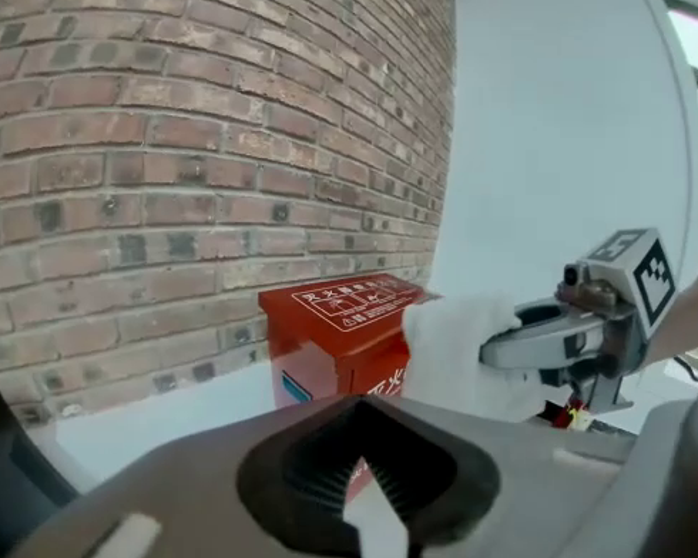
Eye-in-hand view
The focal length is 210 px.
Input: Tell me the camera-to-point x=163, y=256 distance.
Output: 28.0 cm.
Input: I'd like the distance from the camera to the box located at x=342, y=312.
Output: 32.3 cm.
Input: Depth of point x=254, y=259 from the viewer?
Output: 39.5 cm.
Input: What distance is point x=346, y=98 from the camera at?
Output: 43.3 cm.
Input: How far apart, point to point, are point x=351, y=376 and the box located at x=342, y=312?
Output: 10.2 cm.
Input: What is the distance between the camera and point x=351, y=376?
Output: 24.9 cm.
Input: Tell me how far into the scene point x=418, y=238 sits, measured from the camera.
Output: 83.5 cm.
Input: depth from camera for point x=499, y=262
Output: 80.0 cm.
